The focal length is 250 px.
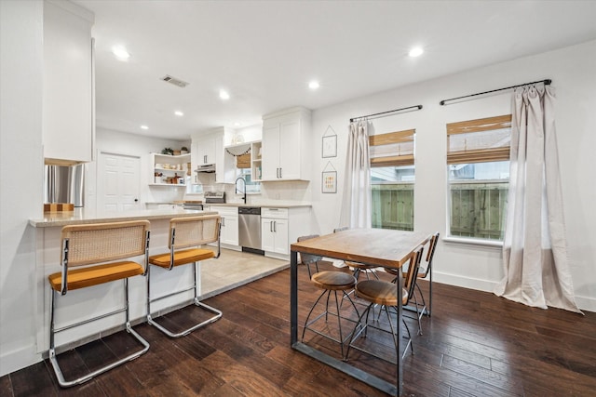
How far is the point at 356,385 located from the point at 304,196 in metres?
3.31

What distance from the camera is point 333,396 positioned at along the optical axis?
1.44 m

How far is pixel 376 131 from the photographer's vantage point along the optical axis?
385 centimetres

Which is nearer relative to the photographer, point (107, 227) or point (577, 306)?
point (107, 227)

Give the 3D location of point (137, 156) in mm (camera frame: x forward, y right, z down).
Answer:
(6305, -4030, -1051)

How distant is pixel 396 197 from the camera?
148 inches

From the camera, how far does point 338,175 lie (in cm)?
424

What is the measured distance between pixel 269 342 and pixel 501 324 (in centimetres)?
205

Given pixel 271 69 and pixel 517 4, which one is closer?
pixel 517 4

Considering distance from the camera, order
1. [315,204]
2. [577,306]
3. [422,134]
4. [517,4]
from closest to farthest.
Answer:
[517,4], [577,306], [422,134], [315,204]

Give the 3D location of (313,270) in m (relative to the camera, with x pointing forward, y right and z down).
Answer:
(3.99, 0.24, 1.14)

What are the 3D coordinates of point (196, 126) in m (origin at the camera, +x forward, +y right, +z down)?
(5.65, -2.27, -1.61)

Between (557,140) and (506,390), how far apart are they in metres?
2.59

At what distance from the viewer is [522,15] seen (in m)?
2.17

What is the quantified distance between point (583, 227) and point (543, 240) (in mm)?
348

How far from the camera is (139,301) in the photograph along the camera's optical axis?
2.22 metres

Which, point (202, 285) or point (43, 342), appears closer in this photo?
point (43, 342)

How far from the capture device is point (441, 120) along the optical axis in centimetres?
331

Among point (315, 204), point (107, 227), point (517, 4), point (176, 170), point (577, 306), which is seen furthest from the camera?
point (176, 170)

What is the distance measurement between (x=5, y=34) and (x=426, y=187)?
4182 millimetres

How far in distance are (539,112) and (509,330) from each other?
88.2 inches

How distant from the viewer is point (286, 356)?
1798mm

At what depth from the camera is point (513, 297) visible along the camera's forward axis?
109 inches
